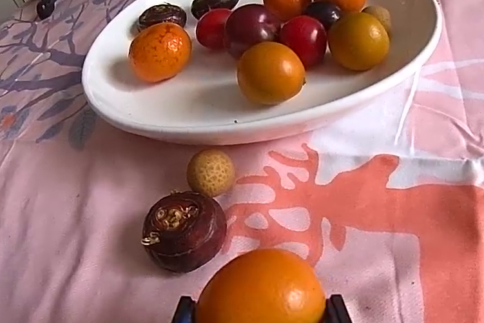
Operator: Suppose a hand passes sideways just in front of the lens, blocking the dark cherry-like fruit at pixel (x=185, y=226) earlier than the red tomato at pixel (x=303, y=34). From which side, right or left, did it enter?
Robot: left
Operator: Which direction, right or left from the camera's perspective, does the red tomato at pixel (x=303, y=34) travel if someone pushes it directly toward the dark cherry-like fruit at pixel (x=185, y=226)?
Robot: left
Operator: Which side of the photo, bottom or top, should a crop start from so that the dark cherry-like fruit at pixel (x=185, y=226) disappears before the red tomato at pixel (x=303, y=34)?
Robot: bottom
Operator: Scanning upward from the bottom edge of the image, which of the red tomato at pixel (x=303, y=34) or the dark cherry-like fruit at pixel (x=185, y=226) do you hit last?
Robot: the red tomato
